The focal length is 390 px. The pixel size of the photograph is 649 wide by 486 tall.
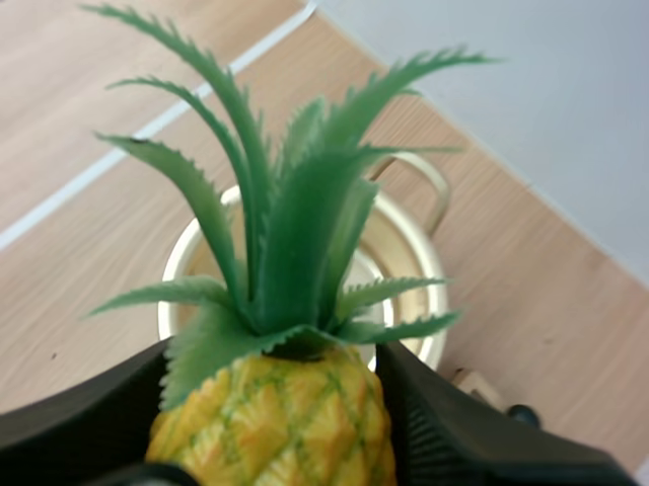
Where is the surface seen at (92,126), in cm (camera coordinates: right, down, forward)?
(-20.8, -10.8, 34.5)

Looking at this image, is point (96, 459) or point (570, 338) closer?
point (96, 459)

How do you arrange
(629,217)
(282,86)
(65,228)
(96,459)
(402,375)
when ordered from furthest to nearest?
(282,86) → (65,228) → (629,217) → (402,375) → (96,459)

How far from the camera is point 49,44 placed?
37.3 centimetres

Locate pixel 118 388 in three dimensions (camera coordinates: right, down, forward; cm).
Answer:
(-4.5, 3.1, 8.4)

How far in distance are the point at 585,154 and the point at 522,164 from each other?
5.4cm

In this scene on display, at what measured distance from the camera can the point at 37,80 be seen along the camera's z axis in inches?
14.20

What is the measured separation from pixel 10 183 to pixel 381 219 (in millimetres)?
317

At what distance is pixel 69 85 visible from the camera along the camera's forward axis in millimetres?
359

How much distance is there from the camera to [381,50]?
13.93 inches

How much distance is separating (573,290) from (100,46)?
46.9 cm

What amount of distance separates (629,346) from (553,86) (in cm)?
19.6

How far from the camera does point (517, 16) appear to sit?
24.2 centimetres

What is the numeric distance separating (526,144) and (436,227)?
0.09 m

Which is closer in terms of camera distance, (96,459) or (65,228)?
(96,459)

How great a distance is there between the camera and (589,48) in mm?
221

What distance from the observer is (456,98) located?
0.32 meters

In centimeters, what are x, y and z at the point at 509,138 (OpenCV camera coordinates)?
(14.3, -8.5, 30.6)

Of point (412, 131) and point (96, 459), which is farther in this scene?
point (412, 131)

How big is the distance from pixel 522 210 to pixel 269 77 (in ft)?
0.82

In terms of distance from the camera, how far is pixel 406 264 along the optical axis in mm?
229

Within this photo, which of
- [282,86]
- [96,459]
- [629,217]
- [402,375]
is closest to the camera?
[96,459]

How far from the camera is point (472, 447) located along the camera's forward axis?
60mm
